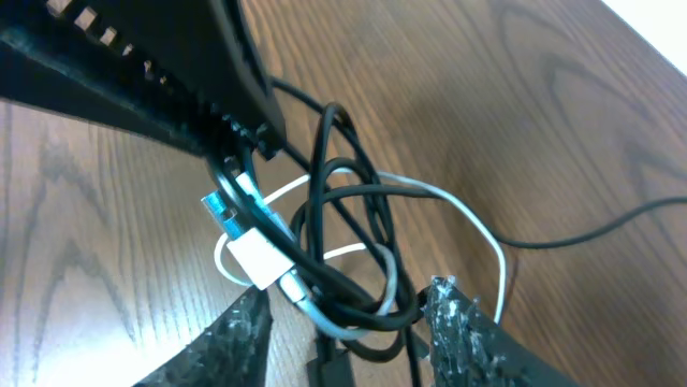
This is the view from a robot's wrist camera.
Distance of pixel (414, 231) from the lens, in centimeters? I'd estimate 27.9 cm.
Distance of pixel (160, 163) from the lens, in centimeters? I'd estimate 31.0 cm.
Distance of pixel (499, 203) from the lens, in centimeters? I'd estimate 28.5 cm.
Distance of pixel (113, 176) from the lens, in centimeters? I'd estimate 30.7 cm.
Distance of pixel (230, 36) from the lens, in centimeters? I'd estimate 6.3 cm.
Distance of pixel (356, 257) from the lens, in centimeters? I'd estimate 27.2 cm.
